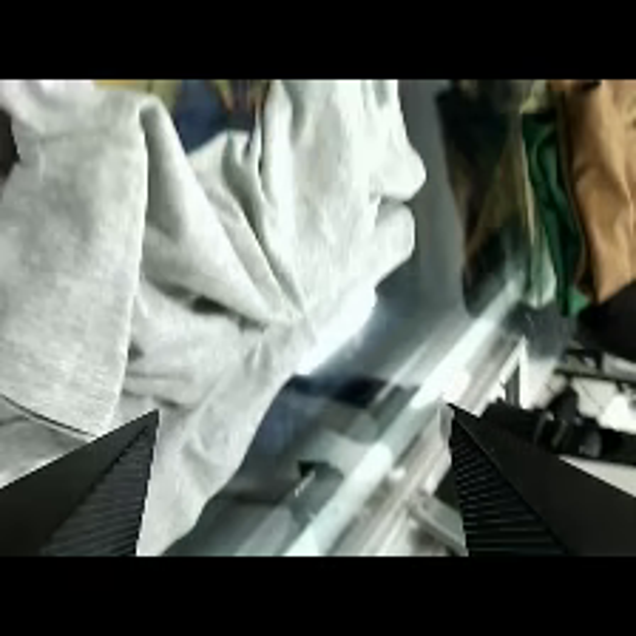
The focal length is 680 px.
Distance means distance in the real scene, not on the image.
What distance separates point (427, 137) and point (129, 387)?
16.81 inches

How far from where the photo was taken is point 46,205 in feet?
1.019

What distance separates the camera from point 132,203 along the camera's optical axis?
32.9cm

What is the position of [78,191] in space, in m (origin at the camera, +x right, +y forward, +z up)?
(-0.101, 0.315, 0.064)

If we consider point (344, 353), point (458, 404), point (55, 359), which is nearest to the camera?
point (55, 359)

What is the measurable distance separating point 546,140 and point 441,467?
406mm

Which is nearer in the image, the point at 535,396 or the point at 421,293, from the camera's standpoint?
the point at 421,293

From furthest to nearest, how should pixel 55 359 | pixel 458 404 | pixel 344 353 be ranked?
pixel 458 404 > pixel 344 353 > pixel 55 359

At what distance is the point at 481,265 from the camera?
81.5cm

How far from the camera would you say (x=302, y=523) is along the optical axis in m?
0.551

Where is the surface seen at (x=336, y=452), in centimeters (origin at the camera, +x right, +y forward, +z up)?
(3.4, 58.3, -10.6)

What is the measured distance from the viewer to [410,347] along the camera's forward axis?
26.78 inches

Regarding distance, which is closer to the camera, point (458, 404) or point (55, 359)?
point (55, 359)

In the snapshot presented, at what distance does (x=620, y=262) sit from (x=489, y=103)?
1.013ft

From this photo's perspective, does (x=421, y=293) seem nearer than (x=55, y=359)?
No

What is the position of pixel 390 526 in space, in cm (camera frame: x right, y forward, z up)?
(9.2, 66.8, -19.4)

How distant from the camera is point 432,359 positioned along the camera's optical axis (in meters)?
0.727

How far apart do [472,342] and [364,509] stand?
276 millimetres

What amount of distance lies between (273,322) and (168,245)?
11.7 centimetres

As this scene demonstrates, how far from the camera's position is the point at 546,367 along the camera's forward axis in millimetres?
1115

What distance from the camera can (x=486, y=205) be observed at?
2.639 ft

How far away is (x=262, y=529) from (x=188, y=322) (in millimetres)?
196

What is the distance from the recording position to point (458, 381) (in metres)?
0.791
